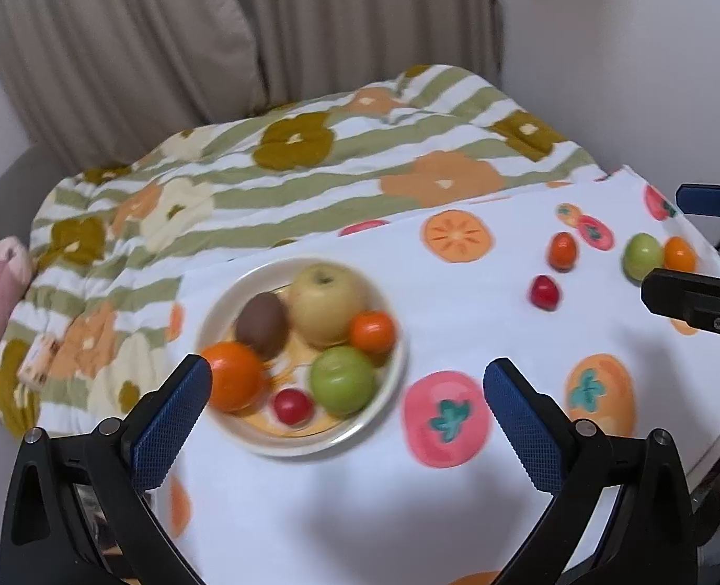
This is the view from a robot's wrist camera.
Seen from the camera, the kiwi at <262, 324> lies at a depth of 0.276 m.
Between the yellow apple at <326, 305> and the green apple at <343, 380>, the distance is 0.062 m.
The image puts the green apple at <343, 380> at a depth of 0.226 m.
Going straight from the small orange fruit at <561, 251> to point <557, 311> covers 0.064 m.
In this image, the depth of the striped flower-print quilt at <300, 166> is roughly 0.809 m.
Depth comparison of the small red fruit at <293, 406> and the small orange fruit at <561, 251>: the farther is the small orange fruit.
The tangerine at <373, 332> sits 0.243 m from the camera.
